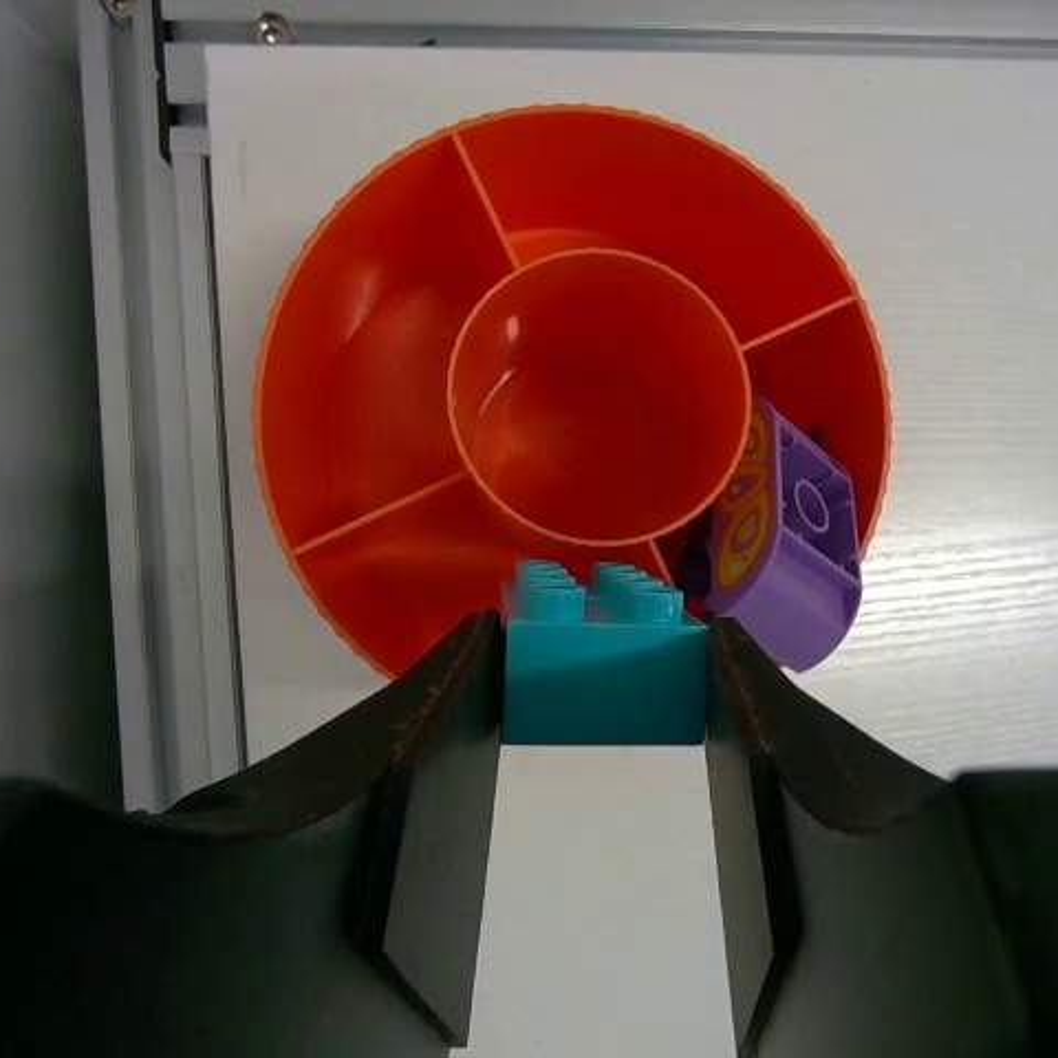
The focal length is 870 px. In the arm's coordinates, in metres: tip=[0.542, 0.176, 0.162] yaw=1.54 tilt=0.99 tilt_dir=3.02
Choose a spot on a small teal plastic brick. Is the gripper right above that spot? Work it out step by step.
Small teal plastic brick: pixel (607, 662)
Going straight down, the gripper lands at: (604, 637)
Offset right in the image ≈ -0.001 m
Offset up in the image ≈ -0.004 m
Image right, in the arm's axes = (cos(yaw), sin(yaw)) = (cos(1.54), sin(1.54)) = (0.031, 1.000)
Image up, in the arm's axes = (-sin(yaw), cos(yaw)) = (-1.000, 0.031)
Move = offset right × image right + offset up × image up = -0.001 × (0.031, 1.000) + (-0.004) × (-1.000, 0.031) = (0.004, -0.001) m
New position = tip + move = (0.542, 0.176) + (0.004, -0.001) = (0.546, 0.175) m
Length of the move = √(0.004² + (-0.001)²) = 0.004 m
Lined up (within 0.02 m)? 0.004 < 0.02, so yes
